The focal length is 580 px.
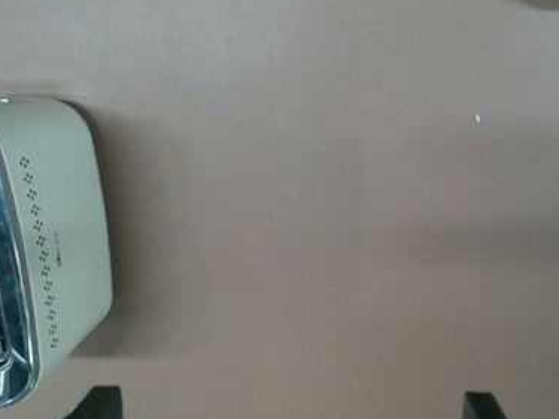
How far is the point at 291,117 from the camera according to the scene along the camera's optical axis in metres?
0.588

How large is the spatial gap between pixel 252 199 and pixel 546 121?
0.310 metres

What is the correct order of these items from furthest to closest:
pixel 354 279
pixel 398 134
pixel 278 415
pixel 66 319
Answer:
pixel 278 415, pixel 354 279, pixel 398 134, pixel 66 319

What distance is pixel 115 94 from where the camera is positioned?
1.989 ft

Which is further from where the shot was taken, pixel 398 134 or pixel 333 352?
pixel 333 352

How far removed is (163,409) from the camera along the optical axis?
0.685 m

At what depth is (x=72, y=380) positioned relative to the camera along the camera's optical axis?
0.690 meters

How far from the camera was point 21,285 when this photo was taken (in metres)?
0.477

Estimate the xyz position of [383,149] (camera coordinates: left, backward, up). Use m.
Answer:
(-0.107, -0.584, 0.061)

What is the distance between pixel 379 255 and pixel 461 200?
0.104 m

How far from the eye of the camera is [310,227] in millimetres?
612

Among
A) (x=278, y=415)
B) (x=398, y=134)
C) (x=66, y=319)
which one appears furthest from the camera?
(x=278, y=415)

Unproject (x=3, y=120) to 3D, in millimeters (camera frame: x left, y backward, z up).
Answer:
(223, -488, 73)

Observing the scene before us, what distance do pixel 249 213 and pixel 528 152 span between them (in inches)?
11.60

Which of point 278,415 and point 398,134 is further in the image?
point 278,415

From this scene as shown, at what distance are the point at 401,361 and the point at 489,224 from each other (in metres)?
0.181

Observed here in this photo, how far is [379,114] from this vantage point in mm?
576

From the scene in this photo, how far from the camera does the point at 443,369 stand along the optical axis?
63.0cm

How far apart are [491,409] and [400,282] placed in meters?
0.487

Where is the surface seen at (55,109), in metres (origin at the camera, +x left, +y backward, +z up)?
(0.212, -0.571, 0.096)

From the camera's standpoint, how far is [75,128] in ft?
1.894

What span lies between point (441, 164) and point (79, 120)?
0.368m

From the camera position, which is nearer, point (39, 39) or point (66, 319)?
point (66, 319)
